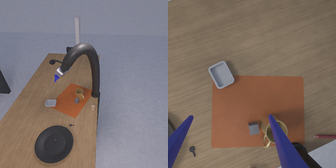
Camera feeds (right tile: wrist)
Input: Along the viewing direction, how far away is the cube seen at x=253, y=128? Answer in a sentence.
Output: The estimated depth of the cube seen at x=253, y=128 from the camera is 368 mm.
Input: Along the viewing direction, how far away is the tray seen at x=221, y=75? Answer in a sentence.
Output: The estimated depth of the tray seen at x=221, y=75 from the camera is 390 mm.
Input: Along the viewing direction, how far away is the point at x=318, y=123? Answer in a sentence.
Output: The estimated depth of the point at x=318, y=123 from the camera is 444 mm.
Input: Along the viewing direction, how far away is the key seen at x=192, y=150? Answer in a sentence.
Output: The estimated depth of the key seen at x=192, y=150 from the camera is 360 mm.
